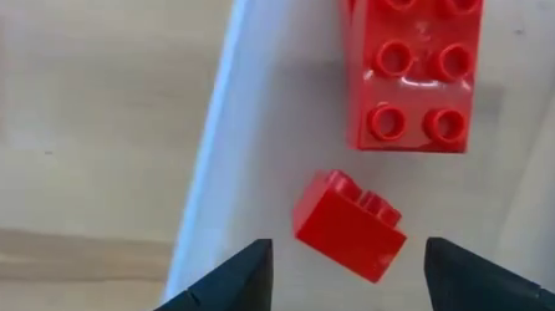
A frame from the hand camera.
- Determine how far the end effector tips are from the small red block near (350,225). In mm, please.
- It measures 23 millimetres.
